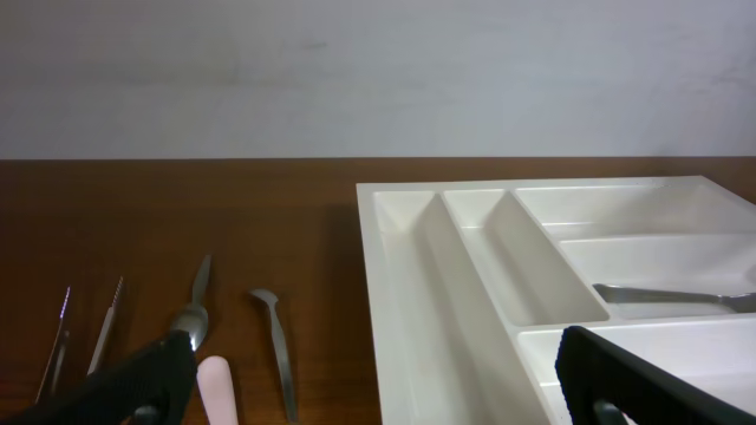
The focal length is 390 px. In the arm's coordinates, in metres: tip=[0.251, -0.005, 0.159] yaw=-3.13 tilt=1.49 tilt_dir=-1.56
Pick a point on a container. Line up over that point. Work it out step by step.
Container: pixel (390, 296)
Where the gripper would land: below the image
Error right in the image: about 0.013 m
Error up in the image: about 0.148 m
Image right, in the arm's axes = (cos(yaw), sin(yaw)) = (cos(-3.13), sin(-3.13)) = (-1.000, -0.012)
Image up, in the arm's axes = (-sin(yaw), cos(yaw)) = (0.012, -1.000)
Move = error right * image right + error up * image up = 0.013 * (-1.000, -0.012) + 0.148 * (0.012, -1.000) = (-0.011, -0.148) m
New position = tip + move = (0.251, -0.005) + (-0.011, -0.148) = (0.240, -0.153) m
Length of the move = sqrt((-0.011)^2 + (-0.148)^2) = 0.148 m
Lined up before moving (within 0.02 m)? 0.148 >= 0.02, so no
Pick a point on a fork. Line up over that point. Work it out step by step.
Fork: pixel (673, 296)
Where the gripper would land: below the image
Error right in the image: about 0.279 m
Error up in the image: about 0.199 m
Image right, in the arm's axes = (cos(yaw), sin(yaw)) = (cos(-3.13), sin(-3.13)) = (-1.000, -0.012)
Image up, in the arm's axes = (-sin(yaw), cos(yaw)) = (0.012, -1.000)
Move = error right * image right + error up * image up = 0.279 * (-1.000, -0.012) + 0.199 * (0.012, -1.000) = (-0.277, -0.202) m
New position = tip + move = (0.251, -0.005) + (-0.277, -0.202) = (-0.026, -0.207) m
Length of the move = sqrt((-0.277)^2 + (-0.202)^2) = 0.343 m
Lined up before moving (within 0.02 m)? 0.343 >= 0.02, so no
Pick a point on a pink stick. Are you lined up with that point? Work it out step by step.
Pink stick: pixel (219, 390)
Where the gripper would land: below the image
Error right in the image: about -0.105 m
Error up in the image: about 0.099 m
Image right, in the arm's axes = (cos(yaw), sin(yaw)) = (cos(-3.13), sin(-3.13)) = (-1.000, -0.012)
Image up, in the arm's axes = (-sin(yaw), cos(yaw)) = (0.012, -1.000)
Move = error right * image right + error up * image up = -0.105 * (-1.000, -0.012) + 0.099 * (0.012, -1.000) = (0.106, -0.098) m
New position = tip + move = (0.251, -0.005) + (0.106, -0.098) = (0.357, -0.103) m
Length of the move = sqrt(0.106^2 + (-0.098)^2) = 0.144 m
Lined up (within 0.02 m)? 0.144 >= 0.02, so no
